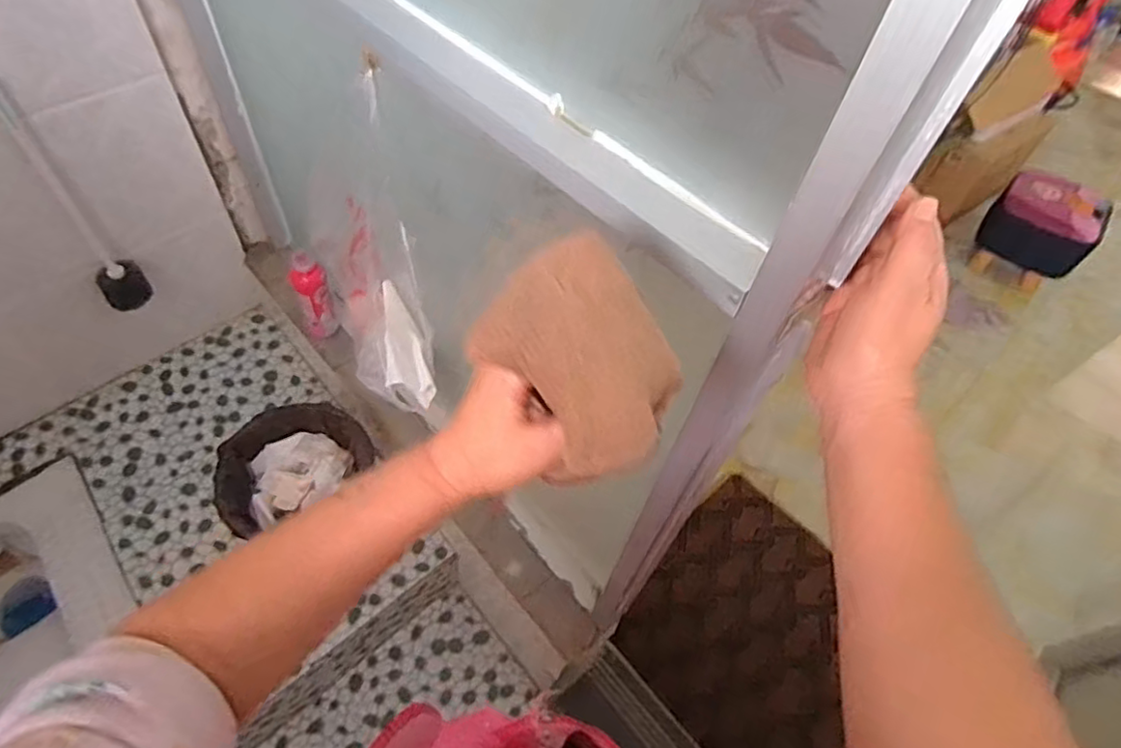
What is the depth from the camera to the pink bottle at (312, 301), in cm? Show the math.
Opposite edges: (297, 252), (328, 338)
Real size across the line of sight ≈ 17.4 cm
Apparent size = √((328 − 297)² + (338 − 252)²) = 91 px
Focal length ≈ 630 px
Depth = focal length × real size / apparent size = 630 × 17.4 / 91 = 120.5 cm
